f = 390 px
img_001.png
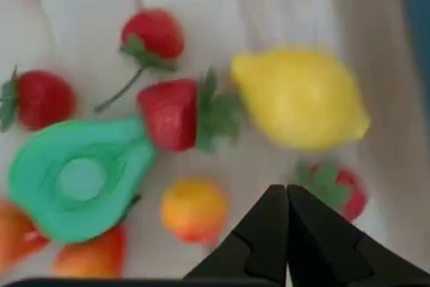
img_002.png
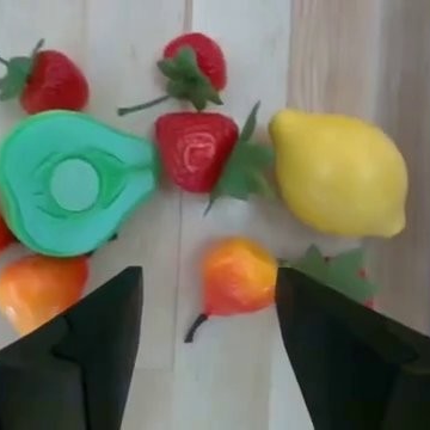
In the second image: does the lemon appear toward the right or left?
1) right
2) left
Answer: 1
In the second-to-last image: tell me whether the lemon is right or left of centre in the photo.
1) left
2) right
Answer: 2
